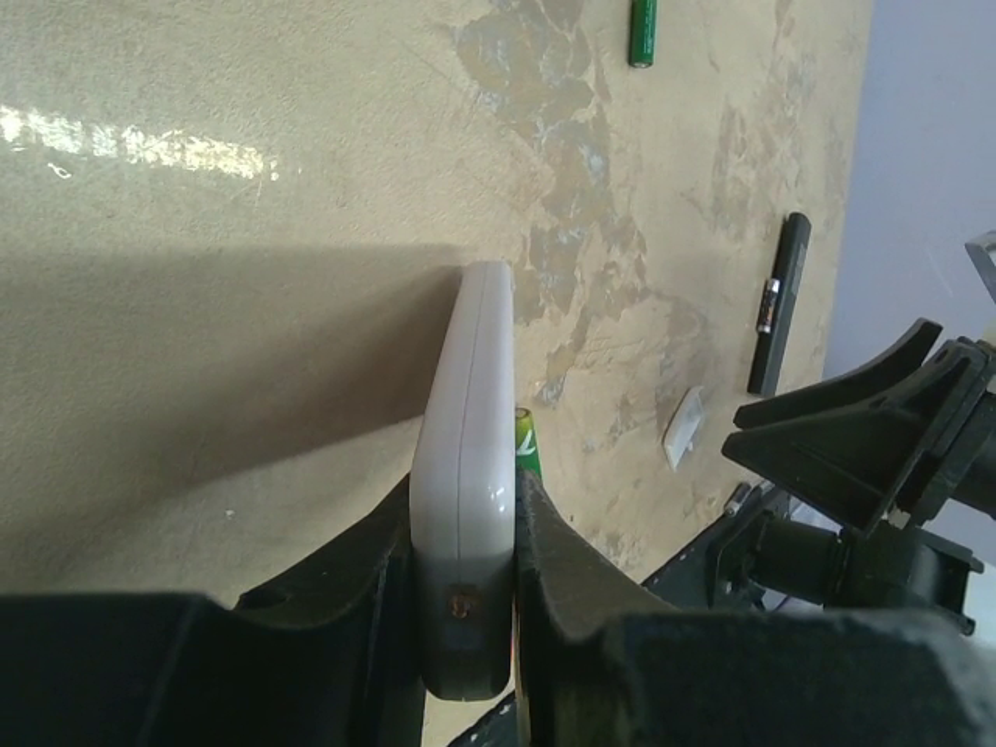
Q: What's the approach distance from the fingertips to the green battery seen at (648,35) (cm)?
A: About 21.3 cm
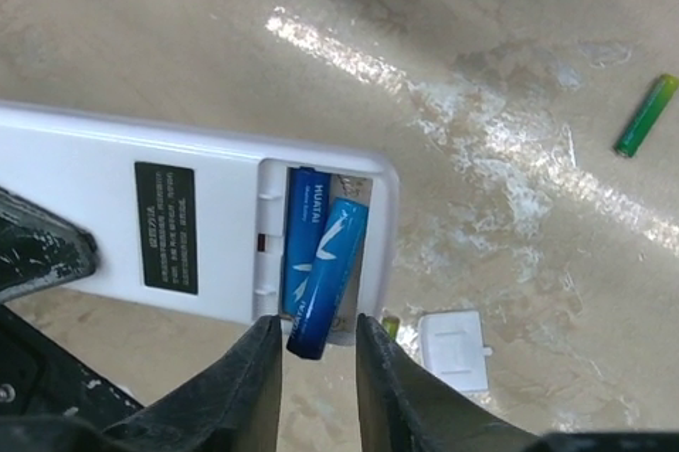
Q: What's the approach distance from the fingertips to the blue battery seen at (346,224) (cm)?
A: About 1.5 cm
